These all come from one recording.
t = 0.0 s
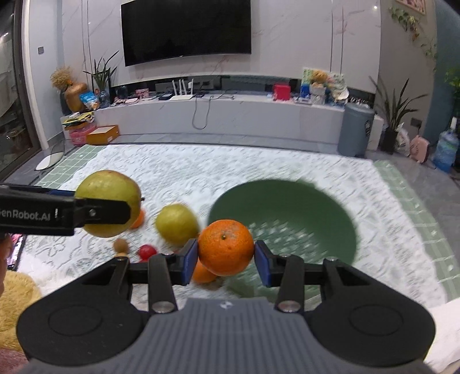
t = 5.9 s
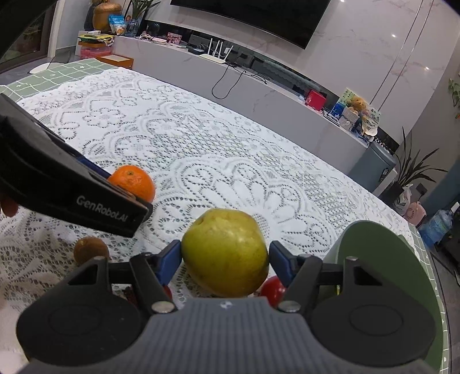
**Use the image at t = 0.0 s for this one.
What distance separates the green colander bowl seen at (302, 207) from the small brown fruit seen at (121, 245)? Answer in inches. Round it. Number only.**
12

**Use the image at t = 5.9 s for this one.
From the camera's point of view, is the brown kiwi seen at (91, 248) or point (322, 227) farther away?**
point (322, 227)

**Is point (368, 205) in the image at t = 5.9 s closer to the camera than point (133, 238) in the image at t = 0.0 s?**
No

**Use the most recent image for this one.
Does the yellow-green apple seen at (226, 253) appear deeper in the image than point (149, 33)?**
No

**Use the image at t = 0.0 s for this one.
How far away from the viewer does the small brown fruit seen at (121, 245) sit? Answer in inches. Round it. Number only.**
12

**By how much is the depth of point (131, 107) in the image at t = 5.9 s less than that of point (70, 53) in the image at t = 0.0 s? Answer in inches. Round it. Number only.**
53

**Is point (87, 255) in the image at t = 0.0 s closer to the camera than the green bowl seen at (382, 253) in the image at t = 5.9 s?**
No

